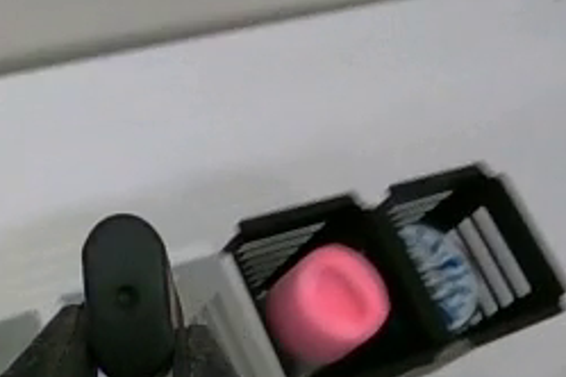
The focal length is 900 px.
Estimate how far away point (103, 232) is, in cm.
12.7
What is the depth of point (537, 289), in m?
0.444
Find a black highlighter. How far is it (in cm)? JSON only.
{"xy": [128, 294], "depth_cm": 12.6}
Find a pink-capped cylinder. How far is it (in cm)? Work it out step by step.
Location: (328, 300)
Endpoints: (274, 334), (381, 274)
Size in the image = sqrt((381 - 274)**2 + (334 - 274)**2) = 123 px
True size ~ 5.0 cm
Depth = focal length * true size / size in the image = 900 * 5.0 / 123 = 36.6 cm
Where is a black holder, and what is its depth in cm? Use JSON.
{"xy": [426, 337], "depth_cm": 39.5}
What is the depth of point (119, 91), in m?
0.534
